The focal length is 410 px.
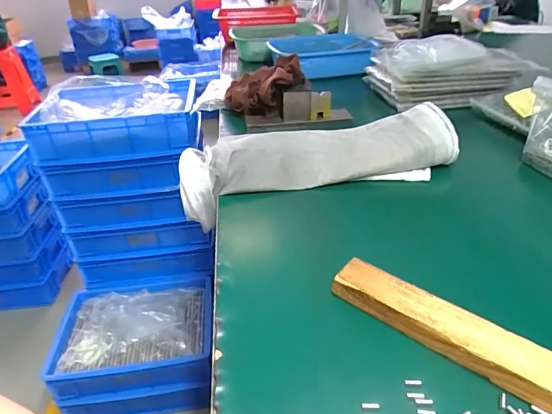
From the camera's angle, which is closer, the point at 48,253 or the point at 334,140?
the point at 334,140

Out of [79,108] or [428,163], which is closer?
[428,163]

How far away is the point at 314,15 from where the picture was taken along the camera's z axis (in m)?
1.600

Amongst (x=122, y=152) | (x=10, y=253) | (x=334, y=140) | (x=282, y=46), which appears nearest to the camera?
(x=334, y=140)

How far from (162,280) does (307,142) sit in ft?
2.421

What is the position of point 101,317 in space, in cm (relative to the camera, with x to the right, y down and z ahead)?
(-46.4, 29.7, 109.7)

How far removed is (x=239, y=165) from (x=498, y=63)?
0.606 metres

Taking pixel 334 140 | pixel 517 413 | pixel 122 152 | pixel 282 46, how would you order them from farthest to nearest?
pixel 282 46 > pixel 122 152 > pixel 334 140 > pixel 517 413

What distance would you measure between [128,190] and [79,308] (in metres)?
0.383

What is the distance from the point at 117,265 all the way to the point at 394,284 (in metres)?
0.975

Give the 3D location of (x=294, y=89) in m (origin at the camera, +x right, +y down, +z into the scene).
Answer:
(0.033, -0.216, 0.755)

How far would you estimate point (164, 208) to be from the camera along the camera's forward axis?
1.092 m

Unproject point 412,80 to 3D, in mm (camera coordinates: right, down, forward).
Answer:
(264, -245, 793)

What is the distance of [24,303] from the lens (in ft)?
4.609

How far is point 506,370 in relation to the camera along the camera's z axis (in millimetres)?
314

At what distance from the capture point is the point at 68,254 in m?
1.529

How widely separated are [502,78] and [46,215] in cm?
137.6

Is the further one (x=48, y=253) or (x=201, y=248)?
(x=48, y=253)

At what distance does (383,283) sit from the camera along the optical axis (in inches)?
15.52

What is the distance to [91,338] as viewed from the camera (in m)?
1.060

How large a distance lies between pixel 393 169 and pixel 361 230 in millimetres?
131

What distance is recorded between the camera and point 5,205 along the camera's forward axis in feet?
3.939

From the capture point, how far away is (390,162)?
1.968 ft
